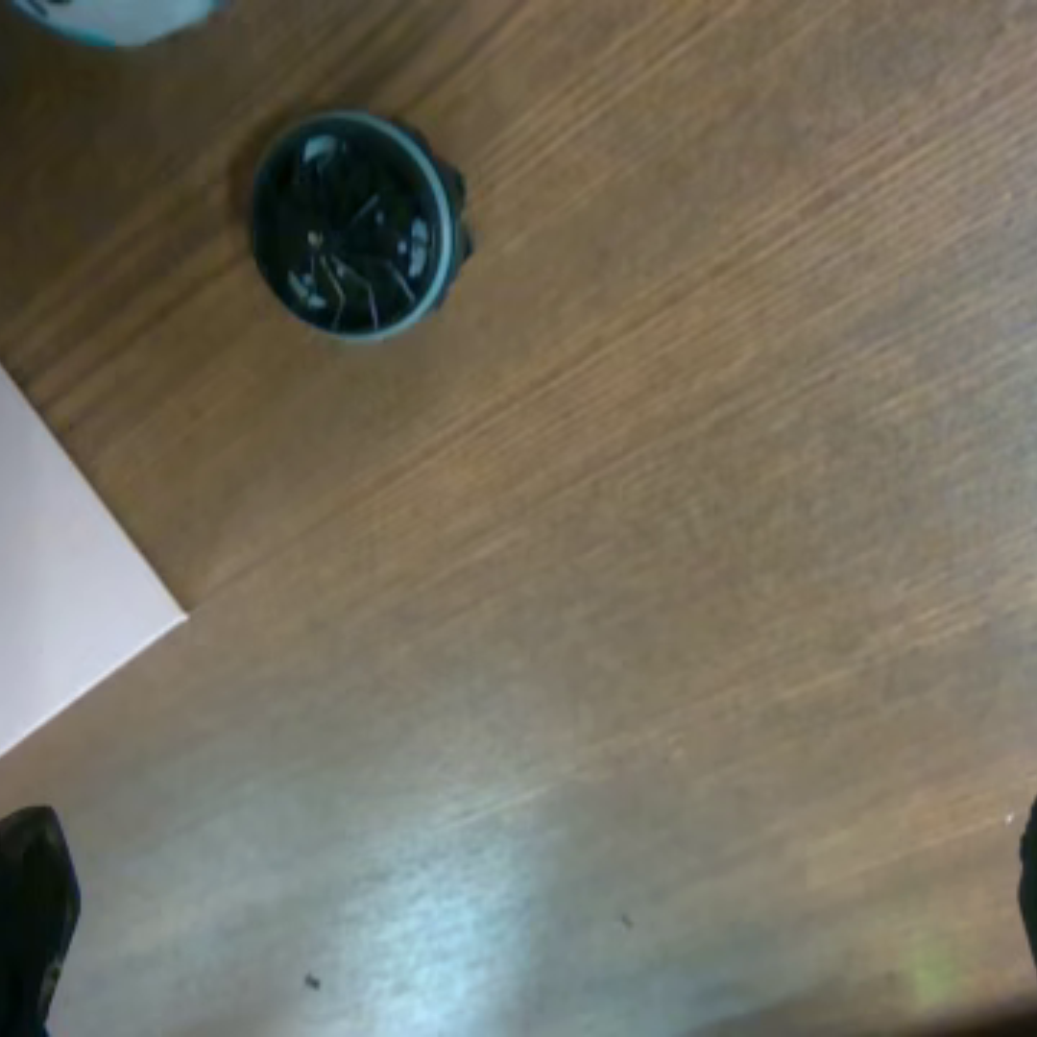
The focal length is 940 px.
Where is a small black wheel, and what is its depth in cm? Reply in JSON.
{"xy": [361, 200], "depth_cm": 21.9}
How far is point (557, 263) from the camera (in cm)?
23.5
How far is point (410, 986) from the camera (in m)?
0.34
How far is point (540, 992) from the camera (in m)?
0.33
